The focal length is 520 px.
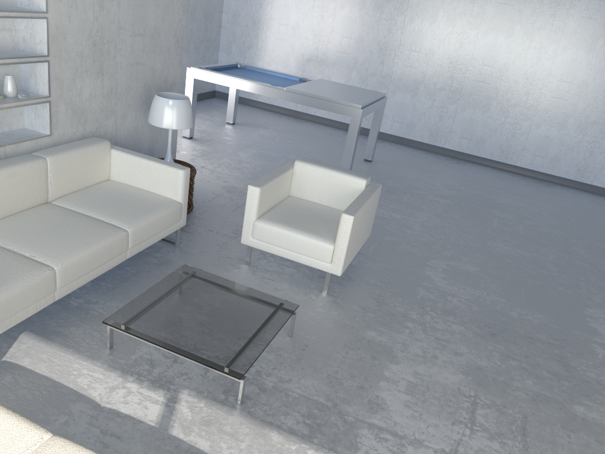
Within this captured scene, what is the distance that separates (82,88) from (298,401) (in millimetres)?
2546

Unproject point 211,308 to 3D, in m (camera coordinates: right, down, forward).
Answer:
(-0.49, 0.44, 2.84)

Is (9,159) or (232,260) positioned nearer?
(9,159)

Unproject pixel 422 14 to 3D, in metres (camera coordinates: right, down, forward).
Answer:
(1.62, -2.87, 7.07)

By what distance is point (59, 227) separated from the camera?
298cm

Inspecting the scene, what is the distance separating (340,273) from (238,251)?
850mm

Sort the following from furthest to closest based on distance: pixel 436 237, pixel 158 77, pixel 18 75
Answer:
pixel 436 237 > pixel 158 77 > pixel 18 75

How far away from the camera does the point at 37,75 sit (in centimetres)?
331

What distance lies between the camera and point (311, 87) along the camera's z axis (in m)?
5.88

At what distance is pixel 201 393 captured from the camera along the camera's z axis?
251cm

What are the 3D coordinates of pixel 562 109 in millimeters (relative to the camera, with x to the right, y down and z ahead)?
(3393, -1532, 6846)

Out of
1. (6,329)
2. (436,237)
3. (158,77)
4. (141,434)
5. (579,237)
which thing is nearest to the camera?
(141,434)

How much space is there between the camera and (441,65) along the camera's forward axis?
7.20m

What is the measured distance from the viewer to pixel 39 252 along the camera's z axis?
107 inches

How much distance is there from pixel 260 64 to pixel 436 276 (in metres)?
5.30

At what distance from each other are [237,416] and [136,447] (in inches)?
18.1

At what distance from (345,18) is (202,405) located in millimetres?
6379

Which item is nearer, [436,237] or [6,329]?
[6,329]

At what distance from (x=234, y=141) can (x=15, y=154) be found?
343 centimetres

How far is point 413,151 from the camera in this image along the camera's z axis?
7543 mm

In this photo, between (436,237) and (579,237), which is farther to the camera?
(579,237)

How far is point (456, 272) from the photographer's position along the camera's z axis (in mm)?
4164

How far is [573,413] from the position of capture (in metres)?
2.84
